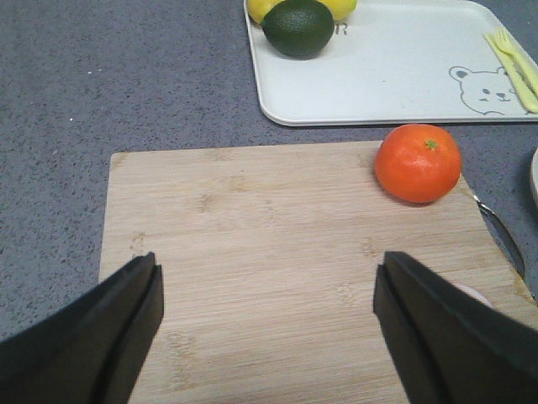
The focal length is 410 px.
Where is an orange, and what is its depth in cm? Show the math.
Position in the image: (417, 167)
Edges: (417, 124), (417, 202)
Size in pixels = 202 - 124 = 78 px
Physical size ≈ 6.9 cm
Depth = focal length × physical size / size in pixels = 410 × 6.9 / 78 = 36.3 cm
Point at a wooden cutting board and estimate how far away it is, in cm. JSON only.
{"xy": [270, 237], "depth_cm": 33.6}
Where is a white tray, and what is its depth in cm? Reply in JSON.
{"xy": [412, 61], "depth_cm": 54.4}
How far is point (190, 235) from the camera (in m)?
0.329
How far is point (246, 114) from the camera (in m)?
0.449
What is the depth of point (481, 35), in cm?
60.2
